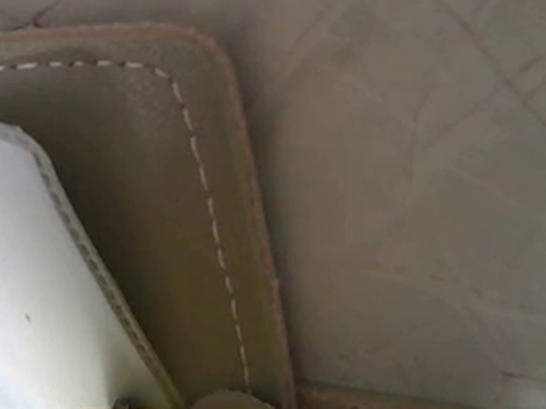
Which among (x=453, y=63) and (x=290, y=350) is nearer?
(x=453, y=63)

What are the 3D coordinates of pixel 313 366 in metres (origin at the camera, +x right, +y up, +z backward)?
(0.004, -0.016, -0.086)

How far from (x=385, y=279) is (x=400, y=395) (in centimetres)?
1.4

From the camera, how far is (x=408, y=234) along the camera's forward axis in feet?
0.240

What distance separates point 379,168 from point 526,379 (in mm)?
24

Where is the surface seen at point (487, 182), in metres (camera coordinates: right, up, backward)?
(0.016, 0.002, -0.068)

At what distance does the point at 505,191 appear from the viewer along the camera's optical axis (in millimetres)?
68

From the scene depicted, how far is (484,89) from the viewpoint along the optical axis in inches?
2.52

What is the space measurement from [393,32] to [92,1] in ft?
0.085

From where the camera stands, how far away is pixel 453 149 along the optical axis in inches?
2.66

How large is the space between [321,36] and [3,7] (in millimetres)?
30

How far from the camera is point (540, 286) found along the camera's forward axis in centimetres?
7.2

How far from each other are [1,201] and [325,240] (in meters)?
0.031

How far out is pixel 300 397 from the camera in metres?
0.086

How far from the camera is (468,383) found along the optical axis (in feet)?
0.263

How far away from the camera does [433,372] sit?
0.081m

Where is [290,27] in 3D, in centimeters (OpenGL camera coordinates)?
(0.1, 1.4, -6.6)

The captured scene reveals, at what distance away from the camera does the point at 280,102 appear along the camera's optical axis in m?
0.070
